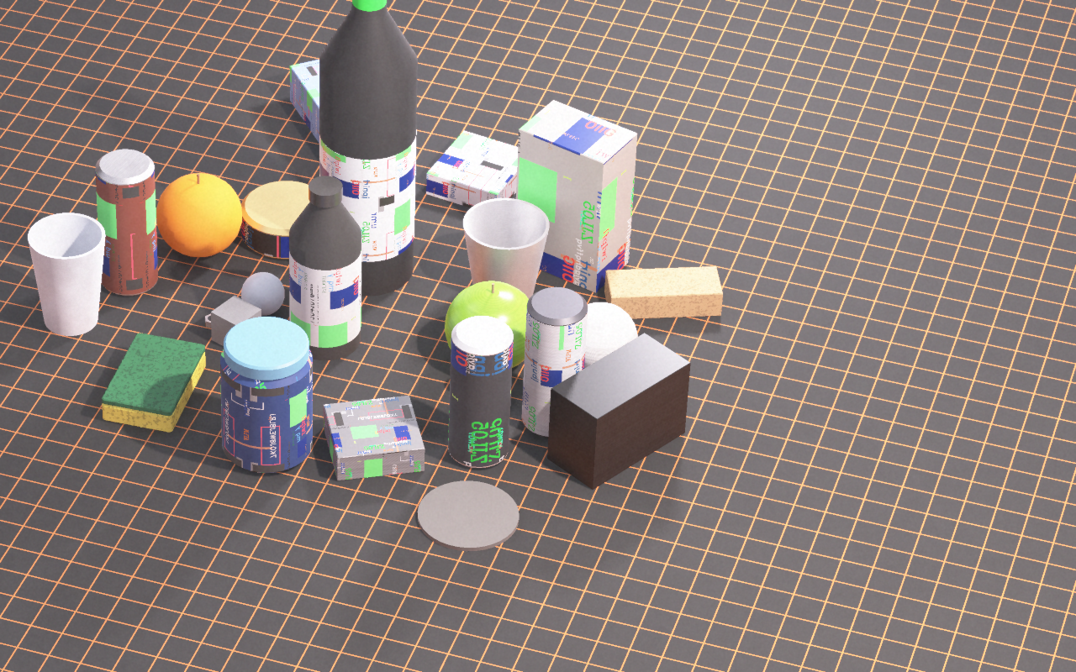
Input: Checking: how far is the jar at (266, 395) from pixel (426, 520) in meters?
Output: ~0.17m
Input: I want to know how far the coaster at (468, 516) is from the camera. Give it in meters.
Output: It's about 3.11m away.
Input: Depth to pixel (714, 22), please. Give it in meters.
Output: Roughly 3.74m.
Input: Are the camera and the box at (474, 171) separated by more than 1m?
Output: yep
Input: Distance of the can at (480, 391) from the lens in meters?
Output: 3.11m from the camera.
Input: Can you tell how far the jar at (266, 395) is from the camera in meters?
Output: The camera is 3.09m from the jar at (266, 395).
